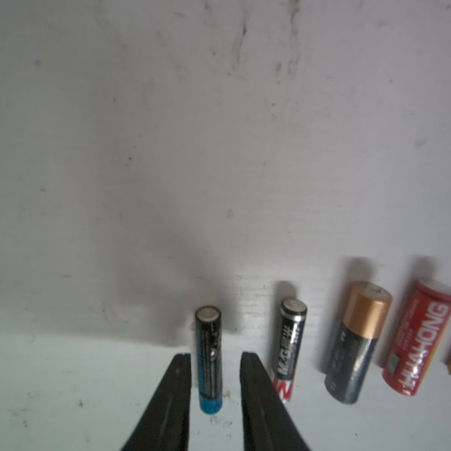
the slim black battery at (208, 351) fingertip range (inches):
0.3
